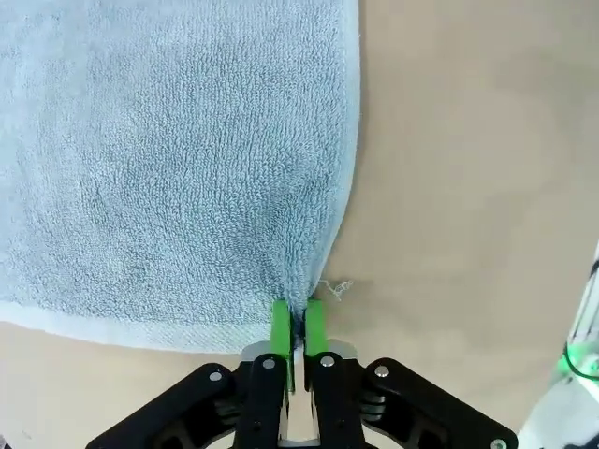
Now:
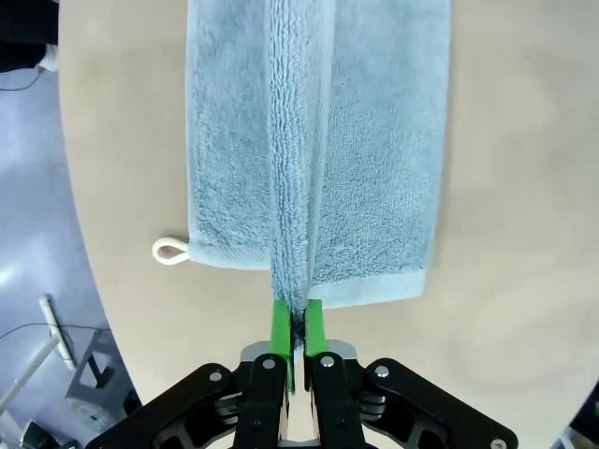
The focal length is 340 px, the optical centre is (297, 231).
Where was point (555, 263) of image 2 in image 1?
hidden
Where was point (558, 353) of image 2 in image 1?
out of view
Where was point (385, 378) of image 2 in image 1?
on the gripper
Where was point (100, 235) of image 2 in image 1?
out of view
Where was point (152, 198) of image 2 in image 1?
out of view
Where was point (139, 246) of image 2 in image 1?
out of view
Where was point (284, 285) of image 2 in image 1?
moved
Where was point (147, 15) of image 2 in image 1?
out of view
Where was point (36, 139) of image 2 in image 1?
out of view
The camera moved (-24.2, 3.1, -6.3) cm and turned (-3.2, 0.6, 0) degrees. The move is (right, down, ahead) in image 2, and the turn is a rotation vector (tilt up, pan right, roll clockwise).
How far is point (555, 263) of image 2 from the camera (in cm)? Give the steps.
Match in image 1: hidden, so can't triangulate
Depth ≈ 23.8 cm
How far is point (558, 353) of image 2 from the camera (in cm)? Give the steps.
Match in image 1: out of view, so can't triangulate
Depth ≈ 27.8 cm
